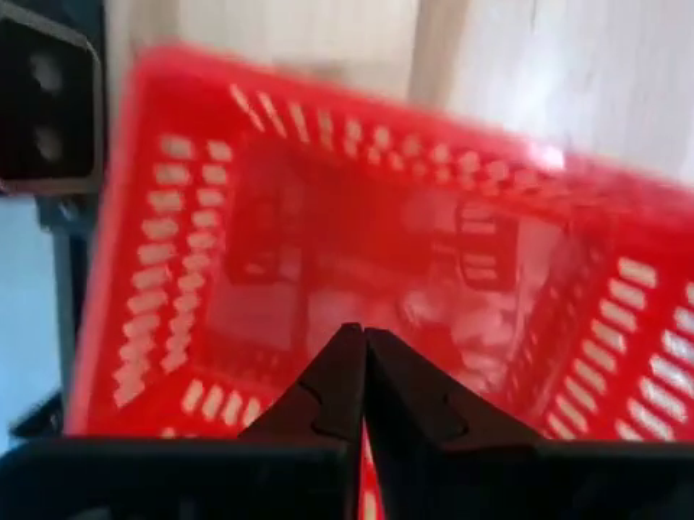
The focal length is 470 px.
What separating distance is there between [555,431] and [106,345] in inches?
5.84

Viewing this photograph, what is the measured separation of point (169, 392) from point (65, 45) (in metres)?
0.110

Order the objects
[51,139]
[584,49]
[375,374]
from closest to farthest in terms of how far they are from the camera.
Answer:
[375,374]
[51,139]
[584,49]

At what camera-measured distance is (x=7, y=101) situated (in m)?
0.106

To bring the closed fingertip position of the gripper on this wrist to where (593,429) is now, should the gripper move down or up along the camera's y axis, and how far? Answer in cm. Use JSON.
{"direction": "down", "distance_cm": 3.6}

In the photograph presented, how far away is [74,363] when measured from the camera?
6.63 inches

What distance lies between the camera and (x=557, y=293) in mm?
159

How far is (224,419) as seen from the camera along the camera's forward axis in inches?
6.39

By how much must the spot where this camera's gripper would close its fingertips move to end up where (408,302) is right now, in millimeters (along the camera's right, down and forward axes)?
(17, -5, 52)

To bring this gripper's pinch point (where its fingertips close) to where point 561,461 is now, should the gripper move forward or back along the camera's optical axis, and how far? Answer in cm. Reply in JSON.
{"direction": "back", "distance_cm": 7.4}

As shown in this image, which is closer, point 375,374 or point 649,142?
point 375,374

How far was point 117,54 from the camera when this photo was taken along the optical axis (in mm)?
146

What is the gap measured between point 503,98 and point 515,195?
30 mm

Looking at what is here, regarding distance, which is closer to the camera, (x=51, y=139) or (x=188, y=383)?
(x=51, y=139)

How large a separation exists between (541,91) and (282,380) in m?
0.128

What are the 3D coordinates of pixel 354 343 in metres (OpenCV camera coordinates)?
(0.001, 0.016, 0.091)

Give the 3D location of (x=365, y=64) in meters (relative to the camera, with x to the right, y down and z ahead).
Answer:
(0.005, -0.061, 0.145)

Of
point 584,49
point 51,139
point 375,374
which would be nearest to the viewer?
point 375,374

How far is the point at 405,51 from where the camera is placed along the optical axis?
144 mm

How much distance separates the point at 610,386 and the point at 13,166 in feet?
0.603

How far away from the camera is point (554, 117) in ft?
0.485

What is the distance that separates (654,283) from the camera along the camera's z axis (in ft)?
0.486

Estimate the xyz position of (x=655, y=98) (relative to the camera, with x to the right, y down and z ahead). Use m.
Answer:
(0.092, -0.048, 0.146)

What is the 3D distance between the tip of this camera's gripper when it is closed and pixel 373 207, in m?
0.058

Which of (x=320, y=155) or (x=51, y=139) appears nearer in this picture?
(x=51, y=139)

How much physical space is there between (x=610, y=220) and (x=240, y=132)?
0.117 m

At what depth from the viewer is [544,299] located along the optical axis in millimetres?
160
